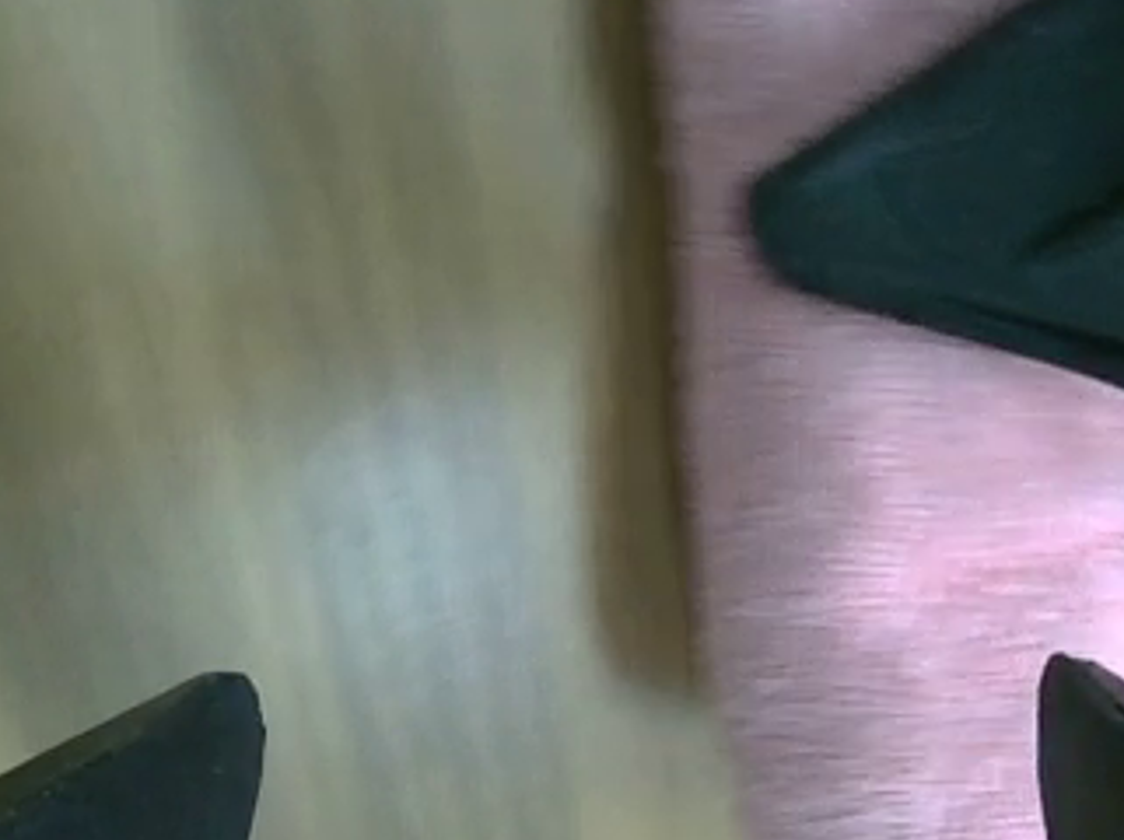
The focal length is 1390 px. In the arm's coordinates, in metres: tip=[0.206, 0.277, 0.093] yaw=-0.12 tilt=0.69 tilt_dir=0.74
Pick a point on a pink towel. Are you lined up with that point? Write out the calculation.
Pink towel: at (933, 512)
Spot straight below the gripper: (450, 515)
Error right in the picture ≈ 0.047 m
Error up in the picture ≈ 0.009 m
Picture right, in the arm's axes = (cos(yaw), sin(yaw)) = (cos(-0.12), sin(-0.12)) = (0.993, -0.120)
Picture up, in the arm's axes = (-sin(yaw), cos(yaw)) = (0.120, 0.993)
Move = error right × picture right + error up × picture up = 0.047 × (0.993, -0.120) + 0.009 × (0.120, 0.993) = (0.048, 0.003) m
New position = tip + move = (0.206, 0.277) + (0.048, 0.003) = (0.254, 0.280) m
Length of the move = √(0.048² + 0.003²) = 0.048 m
Lined up (within 0.02 m)? 0.048 ≥ 0.02, so no
